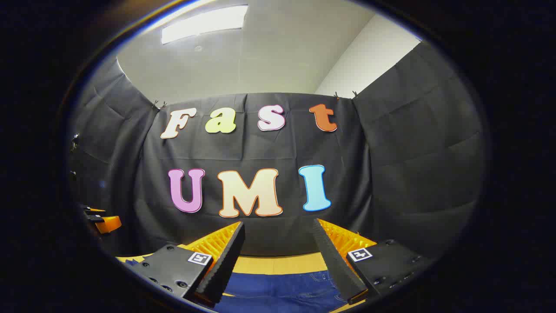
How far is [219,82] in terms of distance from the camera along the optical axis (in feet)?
5.294

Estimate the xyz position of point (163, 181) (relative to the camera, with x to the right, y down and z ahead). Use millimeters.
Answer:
(-710, 151, 627)

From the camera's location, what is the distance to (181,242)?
583 millimetres

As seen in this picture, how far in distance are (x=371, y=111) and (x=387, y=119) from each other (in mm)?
169

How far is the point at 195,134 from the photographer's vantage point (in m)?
0.742

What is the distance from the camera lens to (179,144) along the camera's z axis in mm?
705

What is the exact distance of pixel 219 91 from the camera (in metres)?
1.816

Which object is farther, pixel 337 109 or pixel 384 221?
pixel 337 109

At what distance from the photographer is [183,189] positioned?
0.648m

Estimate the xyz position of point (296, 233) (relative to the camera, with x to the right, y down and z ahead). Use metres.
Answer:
(0.103, 0.467, 0.671)

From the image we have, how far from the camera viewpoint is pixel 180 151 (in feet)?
2.283

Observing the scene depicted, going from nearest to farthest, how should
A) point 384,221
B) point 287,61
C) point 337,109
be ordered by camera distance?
point 384,221 → point 337,109 → point 287,61

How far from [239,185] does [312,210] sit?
1.410 feet

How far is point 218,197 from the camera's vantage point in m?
0.671

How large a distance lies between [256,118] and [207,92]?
1678 mm

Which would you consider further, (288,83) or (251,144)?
(288,83)

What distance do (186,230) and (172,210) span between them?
16.2cm

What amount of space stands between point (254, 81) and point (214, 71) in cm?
62.2

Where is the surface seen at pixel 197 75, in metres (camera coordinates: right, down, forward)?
(-1.127, -1.332, 1.343)

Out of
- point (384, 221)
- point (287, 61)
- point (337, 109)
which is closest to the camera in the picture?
point (384, 221)

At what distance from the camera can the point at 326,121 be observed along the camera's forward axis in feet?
2.864

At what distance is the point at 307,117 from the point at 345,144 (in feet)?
1.087

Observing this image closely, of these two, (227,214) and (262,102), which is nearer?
(227,214)
